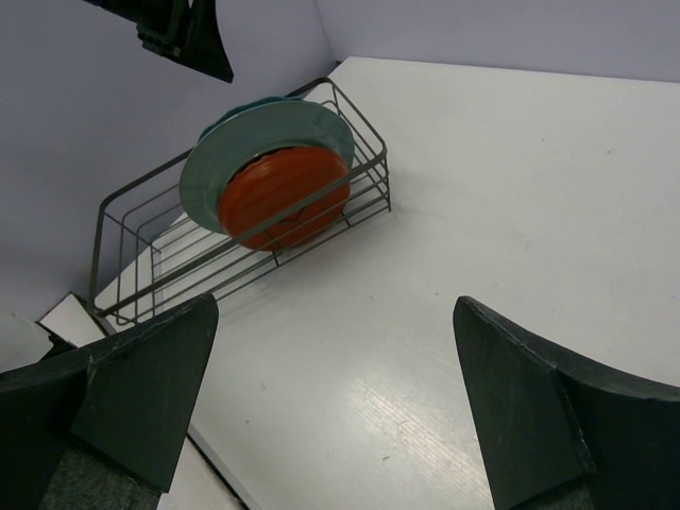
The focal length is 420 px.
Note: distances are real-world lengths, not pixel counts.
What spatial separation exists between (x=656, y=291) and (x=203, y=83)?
0.743 metres

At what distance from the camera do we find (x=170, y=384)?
4.42 inches

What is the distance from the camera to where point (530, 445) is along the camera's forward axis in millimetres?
86

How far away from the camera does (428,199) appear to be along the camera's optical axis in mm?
559

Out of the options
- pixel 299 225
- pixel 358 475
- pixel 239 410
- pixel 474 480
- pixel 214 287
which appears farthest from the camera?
pixel 214 287

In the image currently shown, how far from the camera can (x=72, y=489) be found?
0.076 m

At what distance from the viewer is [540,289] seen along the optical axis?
42.9 cm

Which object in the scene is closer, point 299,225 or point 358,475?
point 358,475

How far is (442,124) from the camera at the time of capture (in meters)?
0.646

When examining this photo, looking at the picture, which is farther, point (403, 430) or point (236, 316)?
point (236, 316)

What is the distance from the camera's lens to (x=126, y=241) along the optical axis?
2.403 ft

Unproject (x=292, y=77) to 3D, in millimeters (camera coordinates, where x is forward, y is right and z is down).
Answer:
(879, -120, -371)

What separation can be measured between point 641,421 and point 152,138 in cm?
79.7

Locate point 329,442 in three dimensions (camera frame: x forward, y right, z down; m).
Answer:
(0.409, -0.019, 0.187)

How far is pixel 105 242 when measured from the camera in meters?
0.711

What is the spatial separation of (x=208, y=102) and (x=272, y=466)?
0.633m

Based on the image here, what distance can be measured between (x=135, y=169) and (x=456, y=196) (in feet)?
1.779

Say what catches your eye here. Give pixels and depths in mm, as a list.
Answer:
- grey-teal plate (239,137): 427 mm
- red-orange plate (282,197): 470 mm
- rack (202,278): 613 mm
